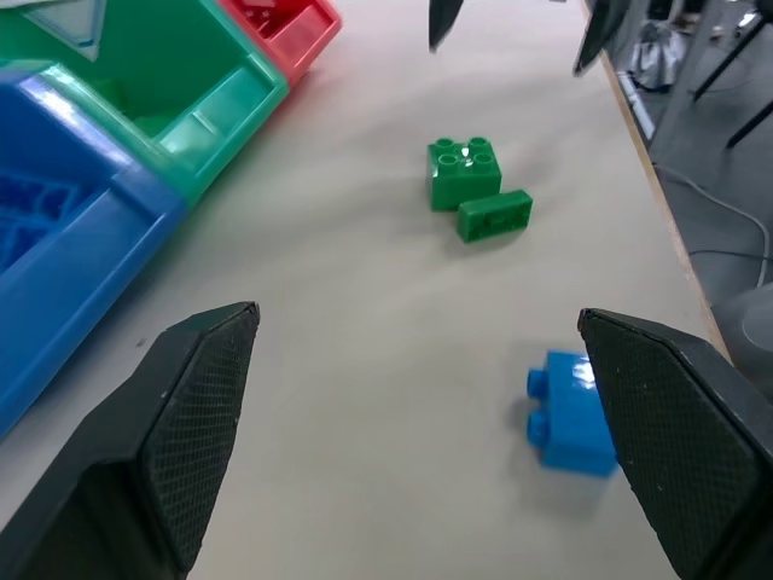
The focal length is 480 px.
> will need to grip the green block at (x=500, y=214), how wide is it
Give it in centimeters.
1.7 cm
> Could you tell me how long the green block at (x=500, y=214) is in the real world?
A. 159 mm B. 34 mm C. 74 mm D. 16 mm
B
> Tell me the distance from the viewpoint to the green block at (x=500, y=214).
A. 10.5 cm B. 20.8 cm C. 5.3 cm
B
